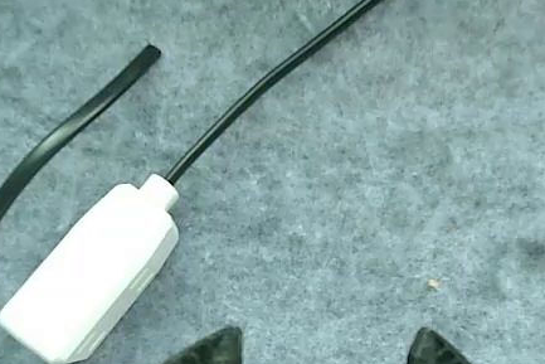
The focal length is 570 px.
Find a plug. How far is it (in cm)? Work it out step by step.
Pixel: (102, 266)
Edge pixels: (31, 349), (171, 186)
Span in the image = √((171 − 31)² + (349 − 186)²) = 215 px
True span ≈ 5.6 cm
Distance from the camera = focal length × true span ÷ span in the image = 570 × 5.6 ÷ 215 = 14.8 cm
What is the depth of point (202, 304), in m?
0.175
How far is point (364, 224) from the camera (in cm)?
17.8
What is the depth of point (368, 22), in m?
0.184
